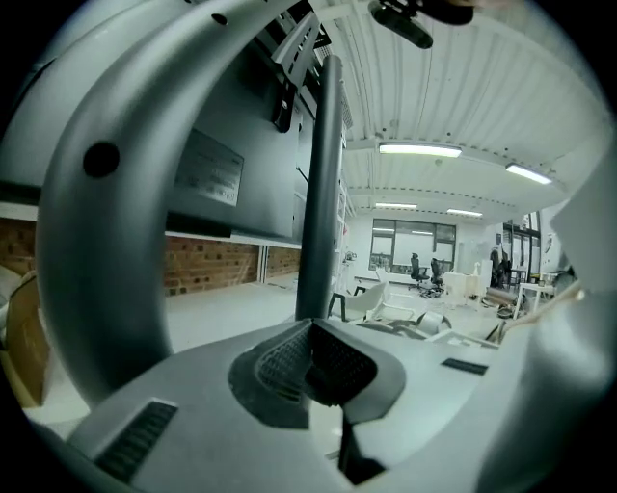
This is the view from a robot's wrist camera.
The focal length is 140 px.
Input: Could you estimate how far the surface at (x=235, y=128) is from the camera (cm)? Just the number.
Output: 12.8
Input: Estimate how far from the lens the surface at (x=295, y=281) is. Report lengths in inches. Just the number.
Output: 64.8
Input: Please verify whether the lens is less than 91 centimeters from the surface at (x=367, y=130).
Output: No
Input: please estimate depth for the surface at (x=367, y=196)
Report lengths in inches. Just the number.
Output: 159.4
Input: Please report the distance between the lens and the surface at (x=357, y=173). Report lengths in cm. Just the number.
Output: 302.7
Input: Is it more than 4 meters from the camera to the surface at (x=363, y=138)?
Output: No
